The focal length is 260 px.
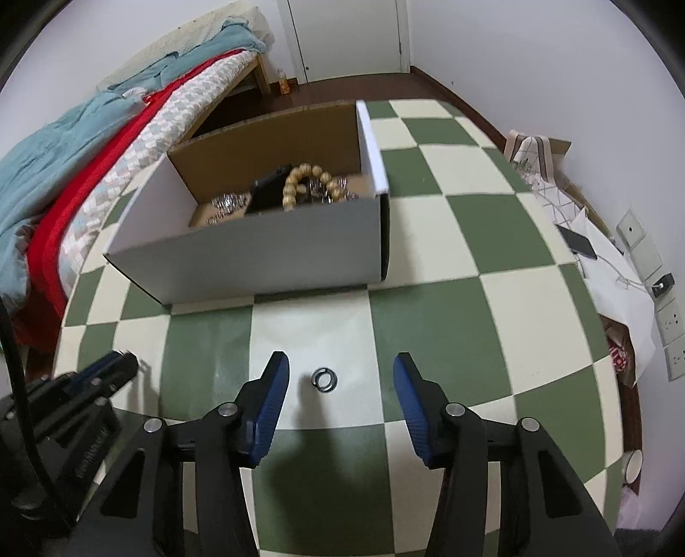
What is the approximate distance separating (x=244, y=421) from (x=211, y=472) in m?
0.022

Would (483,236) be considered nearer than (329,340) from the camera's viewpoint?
No

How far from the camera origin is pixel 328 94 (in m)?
1.450

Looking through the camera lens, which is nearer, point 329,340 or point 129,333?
point 329,340

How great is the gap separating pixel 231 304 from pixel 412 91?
189.6cm

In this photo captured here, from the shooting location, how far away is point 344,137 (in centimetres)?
19.1

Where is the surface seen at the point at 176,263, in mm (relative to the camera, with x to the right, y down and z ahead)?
(-99, -16, 136)

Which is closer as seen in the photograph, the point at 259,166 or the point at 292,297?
the point at 292,297

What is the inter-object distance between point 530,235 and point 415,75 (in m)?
2.284

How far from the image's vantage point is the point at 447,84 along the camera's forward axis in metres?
1.197

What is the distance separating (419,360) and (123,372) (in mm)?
193

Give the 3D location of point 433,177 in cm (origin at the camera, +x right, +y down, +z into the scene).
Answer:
(8.4, -10.2, 21.3)

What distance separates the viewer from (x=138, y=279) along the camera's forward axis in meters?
0.148

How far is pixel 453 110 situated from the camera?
29.1 centimetres

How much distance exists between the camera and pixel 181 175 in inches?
8.04

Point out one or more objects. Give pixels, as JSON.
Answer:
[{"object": "dark metal ring", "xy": [324, 378]}]

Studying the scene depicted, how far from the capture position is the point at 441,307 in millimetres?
154

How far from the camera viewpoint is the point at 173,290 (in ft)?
0.534
